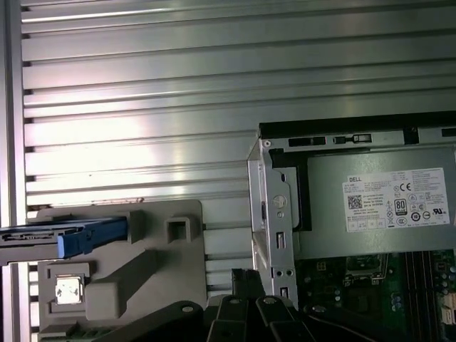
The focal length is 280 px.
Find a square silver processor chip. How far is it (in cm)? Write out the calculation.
Position in the image: (68, 286)
Edges: (68, 276), (68, 303)
Apparent span = 303 - 276 = 27 px
True span ≈ 3.3 cm
Depth = focal length · true span / apparent span = 280 · 3.3 / 27 = 34.2 cm
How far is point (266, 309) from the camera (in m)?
0.107
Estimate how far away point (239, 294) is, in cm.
13.0
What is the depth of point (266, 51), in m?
0.380
